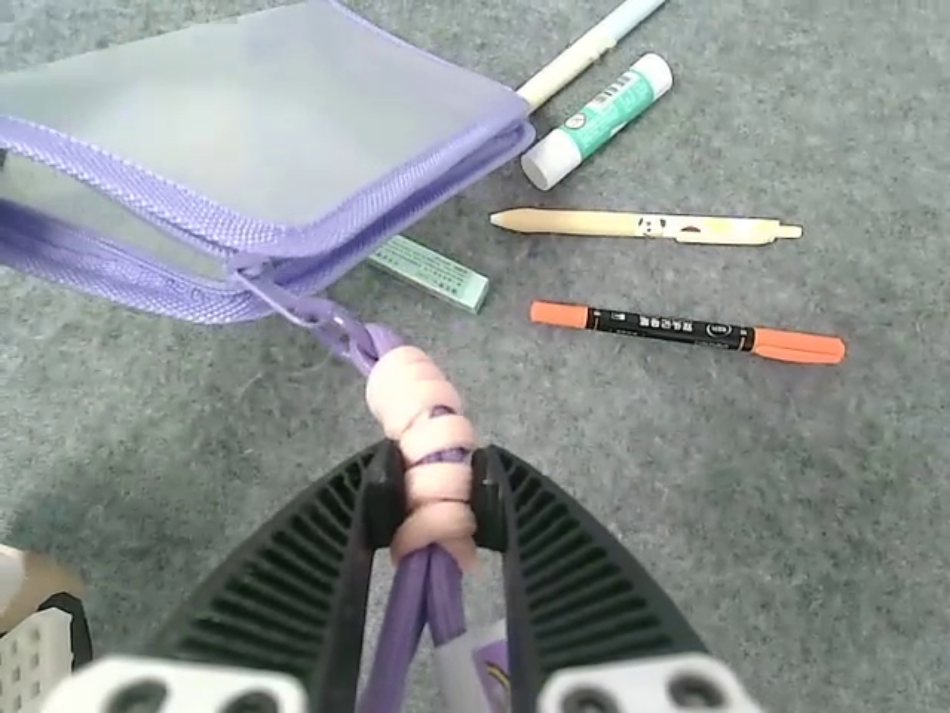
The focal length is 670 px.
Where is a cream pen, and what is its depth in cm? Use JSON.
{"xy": [646, 226], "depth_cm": 32.3}
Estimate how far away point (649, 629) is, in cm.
8.5
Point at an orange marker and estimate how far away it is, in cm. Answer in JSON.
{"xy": [686, 330], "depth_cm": 30.8}
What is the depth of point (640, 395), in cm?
31.1
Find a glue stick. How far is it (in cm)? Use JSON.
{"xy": [601, 116], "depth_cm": 32.6}
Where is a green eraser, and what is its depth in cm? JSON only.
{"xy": [431, 272], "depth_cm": 30.7}
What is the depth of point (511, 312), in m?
0.319
